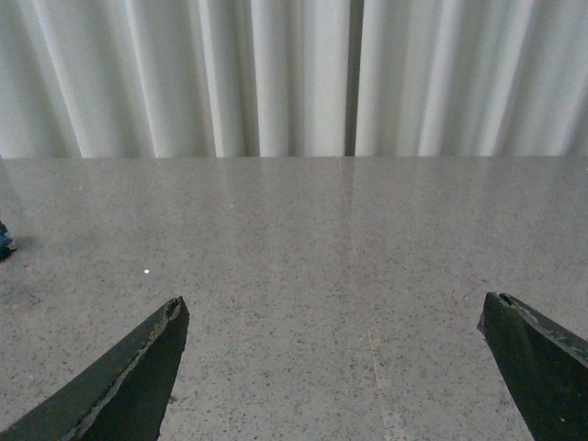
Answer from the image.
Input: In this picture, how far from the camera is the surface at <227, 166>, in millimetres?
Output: 621 mm.
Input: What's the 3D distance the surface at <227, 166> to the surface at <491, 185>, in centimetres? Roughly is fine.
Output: 42 cm.
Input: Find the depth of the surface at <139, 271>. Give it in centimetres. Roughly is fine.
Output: 38 cm.
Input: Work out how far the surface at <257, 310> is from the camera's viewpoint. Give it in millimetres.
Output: 326 mm.
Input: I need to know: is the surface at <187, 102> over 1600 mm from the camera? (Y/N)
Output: N.
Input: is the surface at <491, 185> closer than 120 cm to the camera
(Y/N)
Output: Y.
